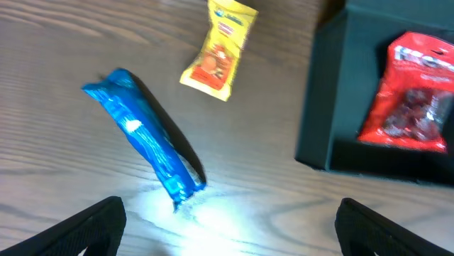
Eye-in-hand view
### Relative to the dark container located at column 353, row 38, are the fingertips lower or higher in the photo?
The fingertips are lower in the photo.

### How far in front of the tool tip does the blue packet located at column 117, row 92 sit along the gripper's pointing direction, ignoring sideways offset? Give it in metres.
The blue packet located at column 117, row 92: 0.185 metres.

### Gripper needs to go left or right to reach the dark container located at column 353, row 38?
Easy: right.

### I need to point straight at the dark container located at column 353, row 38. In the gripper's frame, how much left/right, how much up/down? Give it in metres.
The sideways and vertical offset from the gripper's axis to the dark container located at column 353, row 38 is 0.174 metres to the right and 0.044 metres up.

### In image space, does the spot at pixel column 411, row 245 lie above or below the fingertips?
The spot at pixel column 411, row 245 appears below the fingertips in the frame.

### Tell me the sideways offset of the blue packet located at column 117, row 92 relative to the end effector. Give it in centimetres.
Roughly 12.8 centimetres to the left for the blue packet located at column 117, row 92.

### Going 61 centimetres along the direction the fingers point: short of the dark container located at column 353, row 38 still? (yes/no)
no

